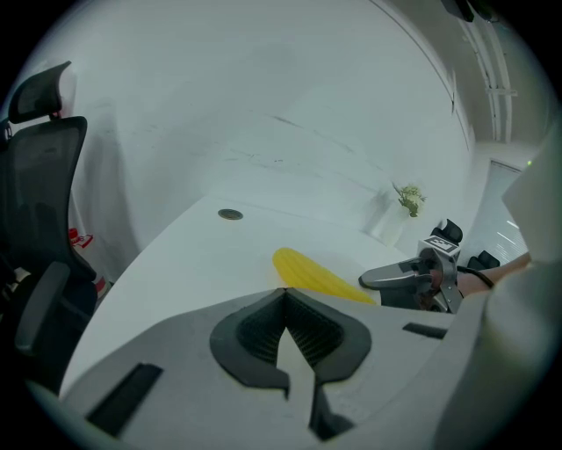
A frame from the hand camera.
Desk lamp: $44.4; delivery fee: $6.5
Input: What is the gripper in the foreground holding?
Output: nothing visible
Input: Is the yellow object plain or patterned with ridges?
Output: ridged
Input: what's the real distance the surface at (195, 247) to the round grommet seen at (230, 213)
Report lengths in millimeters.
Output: ~179 millimetres
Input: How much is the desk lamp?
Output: The desk lamp costs $44.4.
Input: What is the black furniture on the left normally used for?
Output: sitting on
